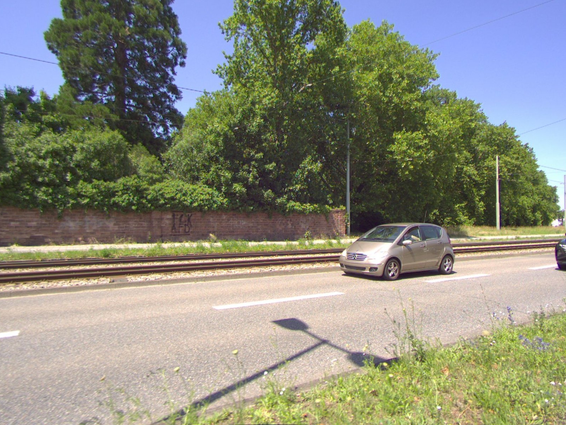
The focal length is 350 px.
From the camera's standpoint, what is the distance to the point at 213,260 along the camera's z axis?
10730 mm

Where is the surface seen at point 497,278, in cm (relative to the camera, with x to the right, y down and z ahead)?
(569, 167, 943)

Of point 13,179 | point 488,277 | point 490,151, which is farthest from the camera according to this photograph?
point 490,151

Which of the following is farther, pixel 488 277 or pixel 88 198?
pixel 88 198

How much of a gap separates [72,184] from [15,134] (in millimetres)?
3787

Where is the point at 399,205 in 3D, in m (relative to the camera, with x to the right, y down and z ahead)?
(12.03, -0.66, 36.51)

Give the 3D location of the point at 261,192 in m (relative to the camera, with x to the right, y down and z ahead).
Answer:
(-1.46, -1.28, 23.56)

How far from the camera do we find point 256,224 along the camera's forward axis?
2481 centimetres

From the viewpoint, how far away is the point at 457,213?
5236 cm

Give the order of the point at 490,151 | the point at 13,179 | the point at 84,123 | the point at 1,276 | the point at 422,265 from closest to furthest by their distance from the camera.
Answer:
the point at 1,276 < the point at 422,265 < the point at 13,179 < the point at 84,123 < the point at 490,151

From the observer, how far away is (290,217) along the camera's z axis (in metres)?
26.3

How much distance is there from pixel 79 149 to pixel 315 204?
16.2 m

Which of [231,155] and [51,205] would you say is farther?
[231,155]

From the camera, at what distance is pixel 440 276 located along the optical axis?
31.0ft

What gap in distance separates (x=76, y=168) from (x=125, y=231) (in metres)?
4.30

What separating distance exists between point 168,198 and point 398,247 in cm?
1513

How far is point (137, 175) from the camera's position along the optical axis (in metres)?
20.9

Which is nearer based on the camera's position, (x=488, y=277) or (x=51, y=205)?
(x=488, y=277)

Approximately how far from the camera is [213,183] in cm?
2311

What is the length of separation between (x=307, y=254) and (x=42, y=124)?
17.0m

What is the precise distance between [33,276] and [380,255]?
912cm

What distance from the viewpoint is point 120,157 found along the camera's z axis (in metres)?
20.5

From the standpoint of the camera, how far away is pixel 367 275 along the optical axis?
9.86 meters
